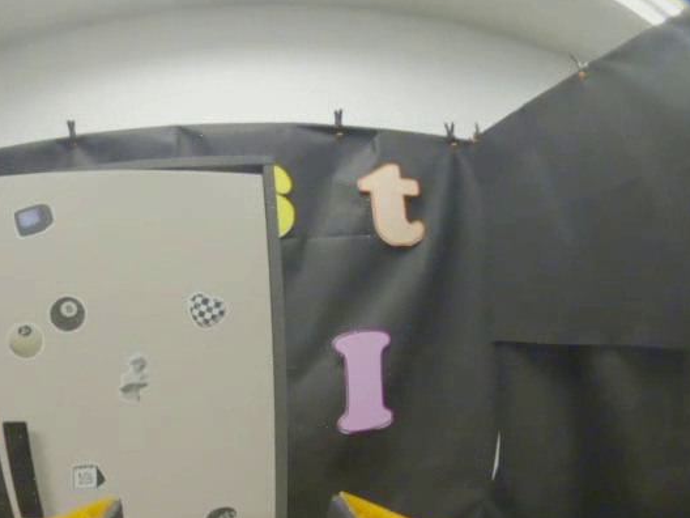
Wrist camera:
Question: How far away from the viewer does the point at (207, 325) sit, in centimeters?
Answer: 48.0 cm

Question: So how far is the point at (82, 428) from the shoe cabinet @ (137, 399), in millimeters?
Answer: 77 mm

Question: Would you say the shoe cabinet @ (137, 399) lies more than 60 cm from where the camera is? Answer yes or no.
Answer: no

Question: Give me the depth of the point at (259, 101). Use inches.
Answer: 49.9 in

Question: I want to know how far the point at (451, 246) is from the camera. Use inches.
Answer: 50.4 in

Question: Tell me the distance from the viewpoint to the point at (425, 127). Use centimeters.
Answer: 138.2 cm

